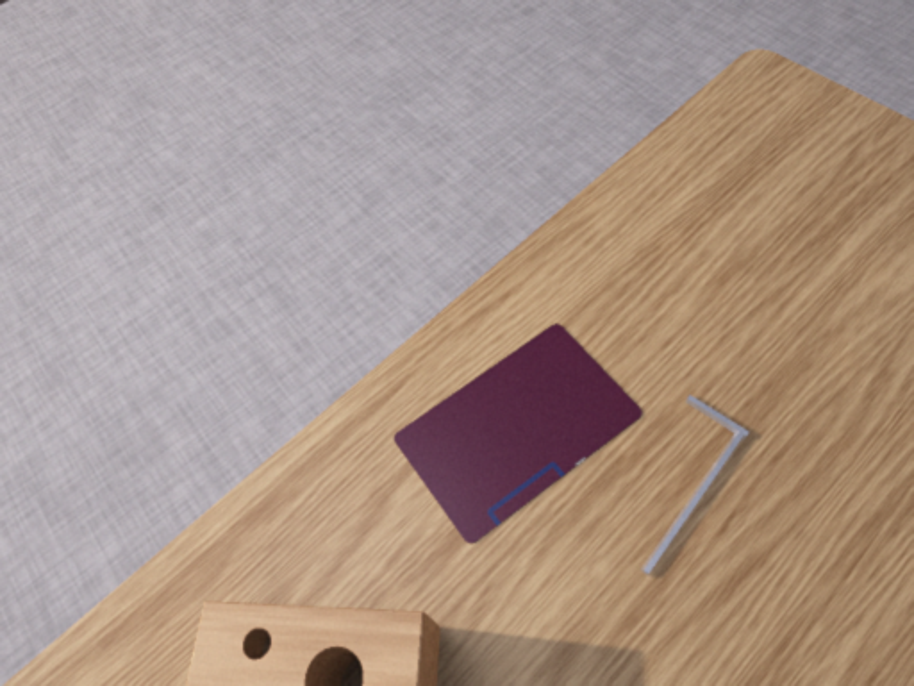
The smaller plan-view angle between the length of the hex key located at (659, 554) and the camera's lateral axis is 50°.
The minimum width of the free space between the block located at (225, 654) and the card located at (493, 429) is 30 millimeters.
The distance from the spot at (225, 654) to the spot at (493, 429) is 122 millimeters.
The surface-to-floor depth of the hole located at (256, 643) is 17 millimeters.
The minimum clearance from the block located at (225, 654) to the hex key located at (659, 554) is 73 millimeters.
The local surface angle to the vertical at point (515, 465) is 90°.
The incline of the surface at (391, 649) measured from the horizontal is 0°.
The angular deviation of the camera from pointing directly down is 29°.
